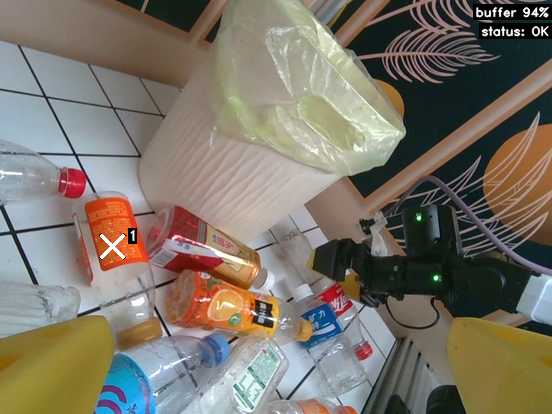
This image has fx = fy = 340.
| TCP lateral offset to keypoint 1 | 15.8 centimeters left. |
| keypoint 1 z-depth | 32.5 centimeters. |
